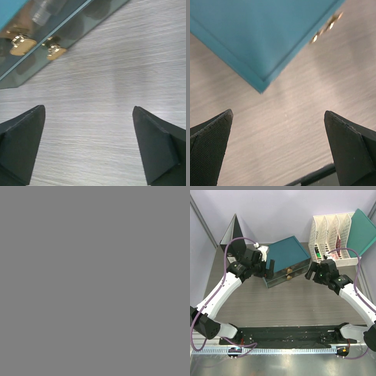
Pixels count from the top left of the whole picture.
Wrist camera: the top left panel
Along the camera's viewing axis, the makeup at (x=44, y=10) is 21.0 centimetres out.
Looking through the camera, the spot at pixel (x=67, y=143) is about 37.6 centimetres away.
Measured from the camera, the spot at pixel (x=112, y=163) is 33.6 centimetres away.
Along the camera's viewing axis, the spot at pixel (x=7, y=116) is 44.8 centimetres out.
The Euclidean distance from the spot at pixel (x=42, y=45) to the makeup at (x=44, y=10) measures 8.0 centimetres.
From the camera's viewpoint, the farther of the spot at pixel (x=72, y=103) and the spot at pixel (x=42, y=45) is the spot at pixel (x=72, y=103).
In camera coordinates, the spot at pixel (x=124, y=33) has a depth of 30.1 centimetres.
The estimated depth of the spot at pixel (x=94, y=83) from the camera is 33.5 centimetres.
